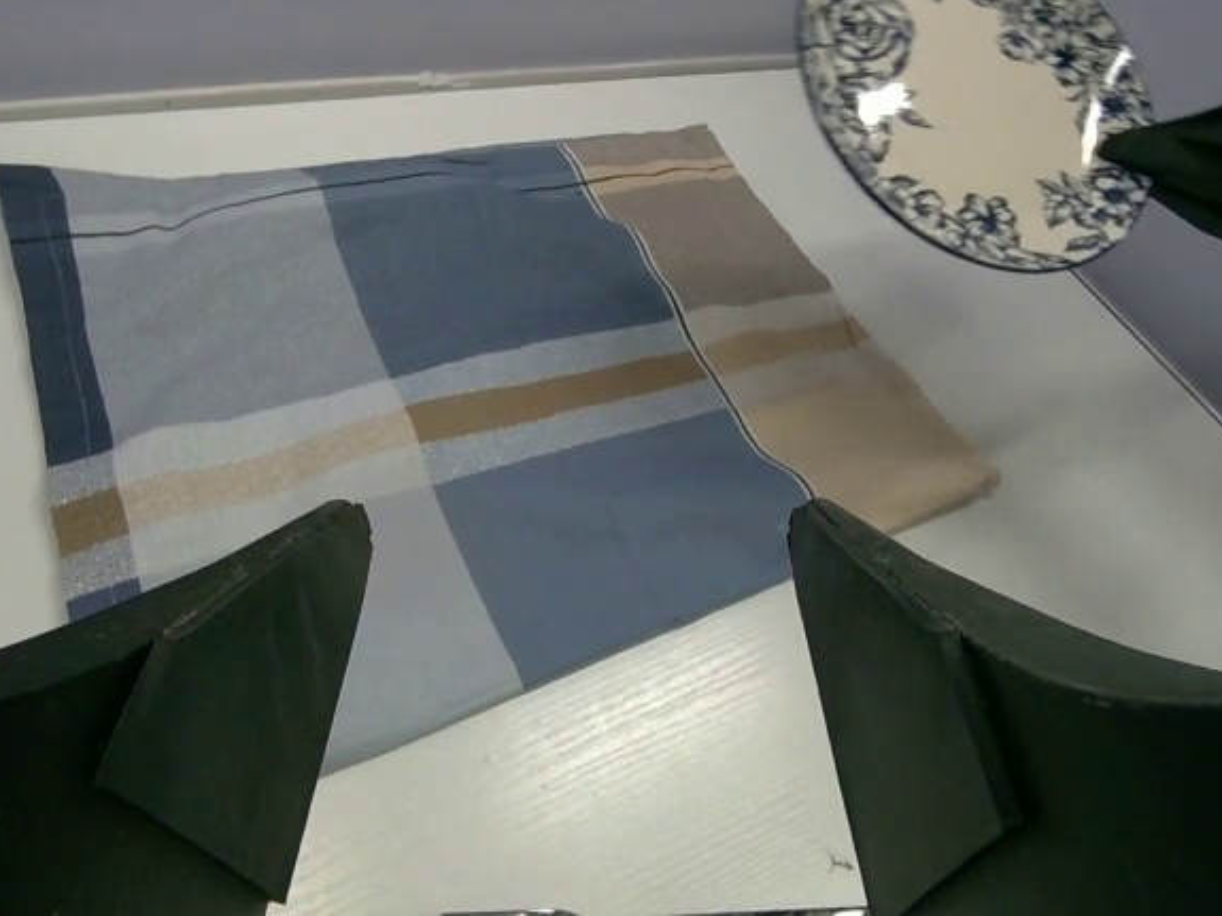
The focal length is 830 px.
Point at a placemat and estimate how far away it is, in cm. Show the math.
Pixel: (566, 358)
Endpoints: (49, 473), (946, 424)
Apparent size = √((946 − 49)² + (473 − 424)²) = 898 px
Real size ≈ 55.4 cm
Depth = focal length × real size ÷ apparent size = 830 × 55.4 ÷ 898 = 51.2 cm
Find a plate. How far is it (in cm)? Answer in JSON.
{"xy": [968, 71], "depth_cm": 43.9}
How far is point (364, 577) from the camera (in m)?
0.15
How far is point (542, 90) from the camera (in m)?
0.72
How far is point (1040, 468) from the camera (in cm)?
59.6
